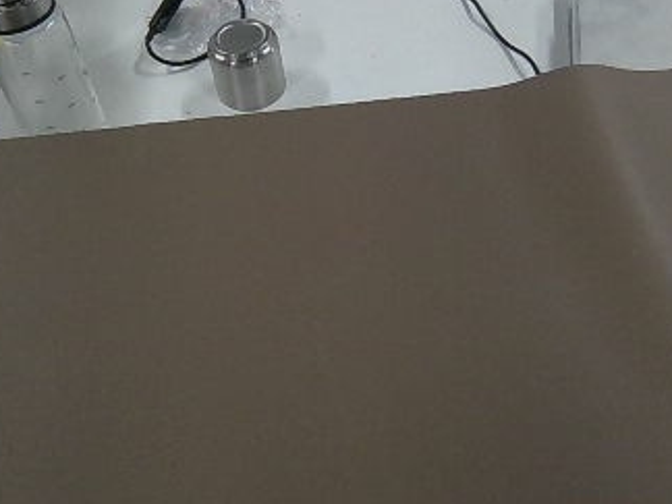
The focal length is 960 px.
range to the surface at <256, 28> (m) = 0.760
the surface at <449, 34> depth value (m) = 0.818
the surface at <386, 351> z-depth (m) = 0.495
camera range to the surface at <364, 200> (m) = 0.563
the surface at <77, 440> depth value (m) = 0.482
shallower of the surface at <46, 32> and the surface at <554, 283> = surface at <554, 283>
